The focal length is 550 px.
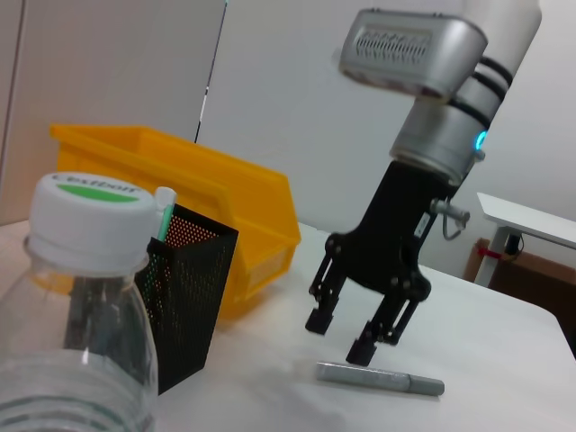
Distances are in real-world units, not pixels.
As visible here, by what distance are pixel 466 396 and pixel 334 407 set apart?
139mm

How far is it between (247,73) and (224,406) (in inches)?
24.89

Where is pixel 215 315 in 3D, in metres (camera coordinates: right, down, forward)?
(-0.048, 0.070, 0.394)

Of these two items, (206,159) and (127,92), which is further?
(127,92)

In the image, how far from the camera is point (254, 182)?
1.880 feet

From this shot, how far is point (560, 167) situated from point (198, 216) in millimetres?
2433

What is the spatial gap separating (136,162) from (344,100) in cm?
46.2

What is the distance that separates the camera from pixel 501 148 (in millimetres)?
2500

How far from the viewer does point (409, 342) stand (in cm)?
54.7

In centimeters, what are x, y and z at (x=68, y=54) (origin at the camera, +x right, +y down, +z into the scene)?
(-22.7, -17.5, 58.9)

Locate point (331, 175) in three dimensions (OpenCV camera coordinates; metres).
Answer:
(0.080, -0.068, 0.878)

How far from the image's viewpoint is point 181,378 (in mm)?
384

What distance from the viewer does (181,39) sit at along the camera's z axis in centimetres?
79.0

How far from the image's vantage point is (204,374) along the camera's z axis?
1.320 feet

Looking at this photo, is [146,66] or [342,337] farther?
[146,66]

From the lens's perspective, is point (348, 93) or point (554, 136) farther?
point (554, 136)

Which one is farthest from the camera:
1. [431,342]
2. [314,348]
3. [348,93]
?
[348,93]

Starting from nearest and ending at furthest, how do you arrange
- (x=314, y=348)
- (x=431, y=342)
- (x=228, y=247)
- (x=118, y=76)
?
(x=228, y=247) → (x=314, y=348) → (x=431, y=342) → (x=118, y=76)

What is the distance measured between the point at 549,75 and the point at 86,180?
2.62 meters

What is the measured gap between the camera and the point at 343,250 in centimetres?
39.0

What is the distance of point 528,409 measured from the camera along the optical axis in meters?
0.48

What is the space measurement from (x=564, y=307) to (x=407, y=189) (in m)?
2.15

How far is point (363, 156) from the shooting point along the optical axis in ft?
2.82
